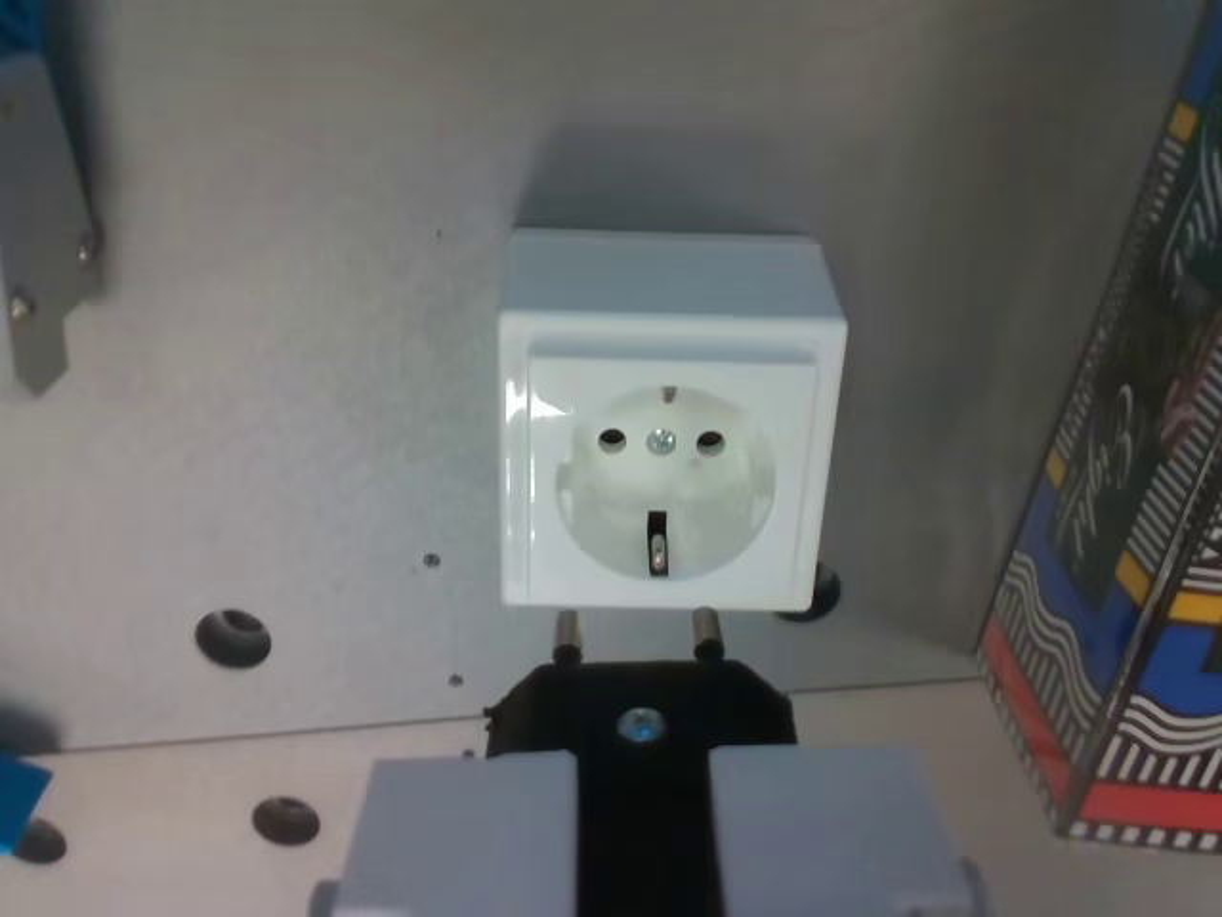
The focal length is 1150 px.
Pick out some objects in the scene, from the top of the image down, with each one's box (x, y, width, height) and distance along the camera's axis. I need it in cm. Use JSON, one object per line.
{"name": "colorful patterned box", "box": [980, 4, 242, 848], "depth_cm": 22.4}
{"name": "grey metal bracket", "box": [0, 53, 99, 342], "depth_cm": 21.5}
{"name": "white power socket", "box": [500, 231, 346, 380], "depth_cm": 21.6}

